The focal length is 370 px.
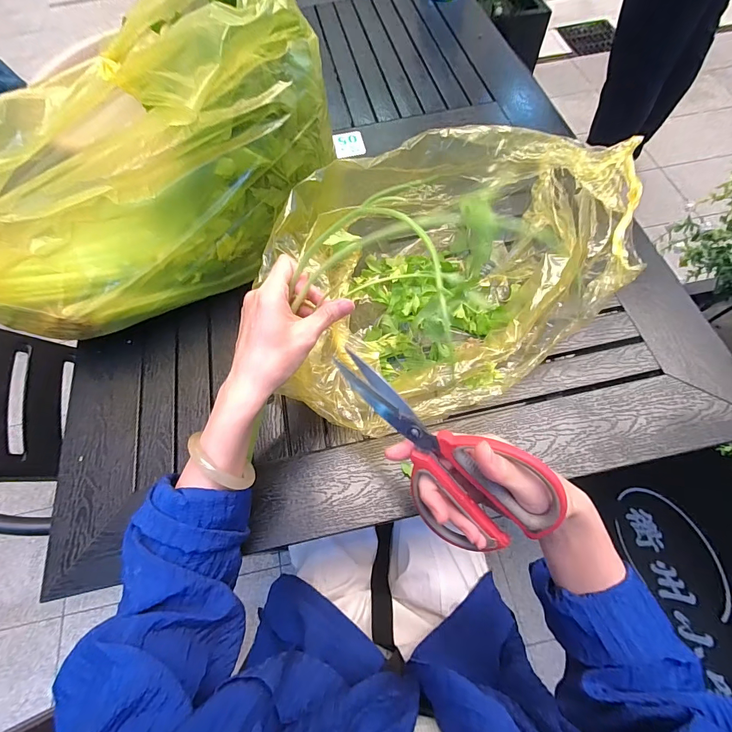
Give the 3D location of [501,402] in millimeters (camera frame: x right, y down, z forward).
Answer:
(159, 43, 434)

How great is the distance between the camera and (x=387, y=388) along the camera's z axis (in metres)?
0.26

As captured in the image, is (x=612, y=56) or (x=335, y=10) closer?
(x=335, y=10)

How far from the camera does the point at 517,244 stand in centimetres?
46.8

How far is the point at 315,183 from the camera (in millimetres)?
397

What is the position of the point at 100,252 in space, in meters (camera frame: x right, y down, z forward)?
(-0.299, -0.128, 0.417)

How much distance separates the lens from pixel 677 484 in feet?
2.17

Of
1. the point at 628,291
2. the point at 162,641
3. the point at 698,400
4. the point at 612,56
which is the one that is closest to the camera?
the point at 162,641

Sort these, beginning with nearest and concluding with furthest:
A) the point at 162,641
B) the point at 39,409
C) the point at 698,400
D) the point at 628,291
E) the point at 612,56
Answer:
the point at 162,641 < the point at 698,400 < the point at 628,291 < the point at 39,409 < the point at 612,56

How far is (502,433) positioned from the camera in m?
0.42

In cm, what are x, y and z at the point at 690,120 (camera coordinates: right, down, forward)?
(127.2, -96.2, 145.5)

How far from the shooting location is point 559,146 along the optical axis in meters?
0.40

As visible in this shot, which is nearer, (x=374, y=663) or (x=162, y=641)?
(x=162, y=641)

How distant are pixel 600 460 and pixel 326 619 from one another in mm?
379

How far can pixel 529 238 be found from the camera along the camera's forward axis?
18.08 inches

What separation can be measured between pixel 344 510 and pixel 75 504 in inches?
11.45

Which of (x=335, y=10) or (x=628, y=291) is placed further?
(x=335, y=10)

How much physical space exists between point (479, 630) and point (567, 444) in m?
0.29

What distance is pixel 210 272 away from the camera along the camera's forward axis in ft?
1.50

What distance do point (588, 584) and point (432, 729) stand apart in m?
0.16

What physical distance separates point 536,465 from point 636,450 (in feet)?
0.82

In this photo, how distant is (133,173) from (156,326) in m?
0.21

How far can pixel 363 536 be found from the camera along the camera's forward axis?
576 mm
